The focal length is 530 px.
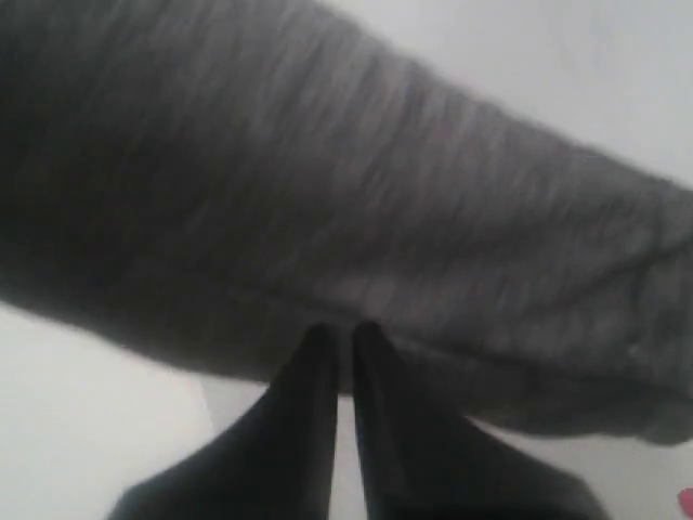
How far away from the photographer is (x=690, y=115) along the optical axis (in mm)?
343
